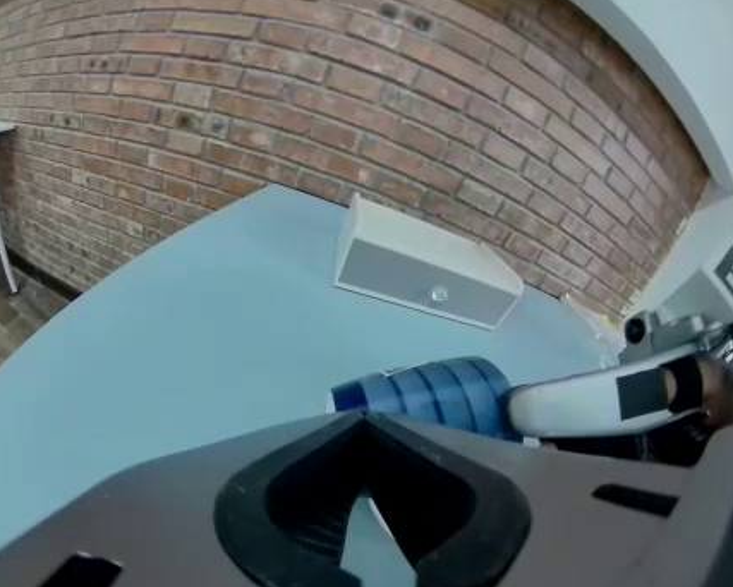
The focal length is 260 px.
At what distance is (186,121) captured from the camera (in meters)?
0.458

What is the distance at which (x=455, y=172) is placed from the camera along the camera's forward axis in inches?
20.89

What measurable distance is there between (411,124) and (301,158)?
0.248 metres

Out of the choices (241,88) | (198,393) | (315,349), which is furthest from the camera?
(241,88)

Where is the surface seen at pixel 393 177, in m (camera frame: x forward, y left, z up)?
(0.541, -0.062, 0.257)

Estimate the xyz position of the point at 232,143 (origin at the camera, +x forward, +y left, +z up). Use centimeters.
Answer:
(49.5, 30.3, 34.3)

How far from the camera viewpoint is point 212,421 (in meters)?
0.132

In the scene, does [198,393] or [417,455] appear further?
[198,393]

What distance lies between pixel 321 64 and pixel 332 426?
61.5 cm

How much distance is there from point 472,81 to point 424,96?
111 millimetres

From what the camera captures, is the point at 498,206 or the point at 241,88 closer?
the point at 241,88

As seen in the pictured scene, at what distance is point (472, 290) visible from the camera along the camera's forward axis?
1.018 feet

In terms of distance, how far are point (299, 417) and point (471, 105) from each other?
622 mm

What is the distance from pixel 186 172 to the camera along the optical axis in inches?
20.57

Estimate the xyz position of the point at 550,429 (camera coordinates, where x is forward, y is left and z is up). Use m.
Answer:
(0.094, -0.082, -0.061)

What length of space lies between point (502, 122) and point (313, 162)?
42.6cm

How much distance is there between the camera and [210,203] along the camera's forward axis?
22.32 inches

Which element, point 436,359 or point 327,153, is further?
point 327,153

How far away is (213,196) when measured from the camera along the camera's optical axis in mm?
558

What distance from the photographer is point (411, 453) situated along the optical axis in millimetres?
75

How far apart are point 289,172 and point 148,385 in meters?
0.526

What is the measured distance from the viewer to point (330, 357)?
0.211 meters

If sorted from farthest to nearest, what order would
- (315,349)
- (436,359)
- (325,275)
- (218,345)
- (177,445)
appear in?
1. (325,275)
2. (436,359)
3. (315,349)
4. (218,345)
5. (177,445)
